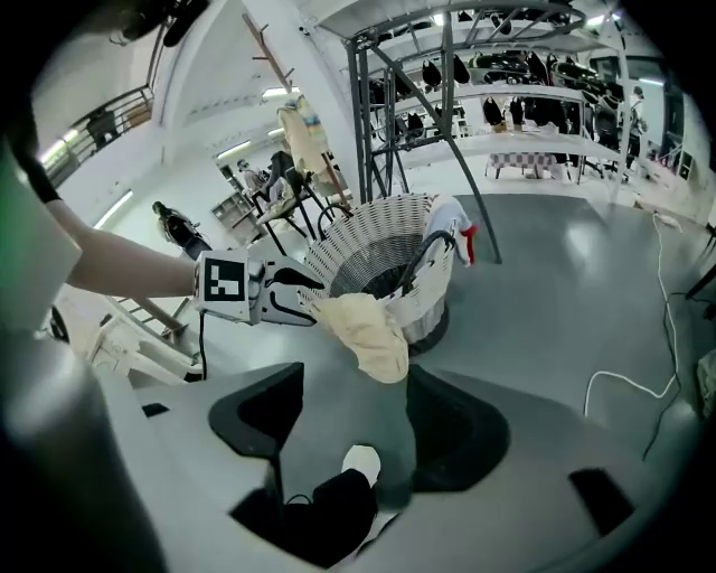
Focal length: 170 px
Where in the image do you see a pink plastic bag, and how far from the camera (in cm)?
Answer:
Pink plastic bag not visible
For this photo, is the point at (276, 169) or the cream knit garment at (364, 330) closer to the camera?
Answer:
The cream knit garment at (364, 330)
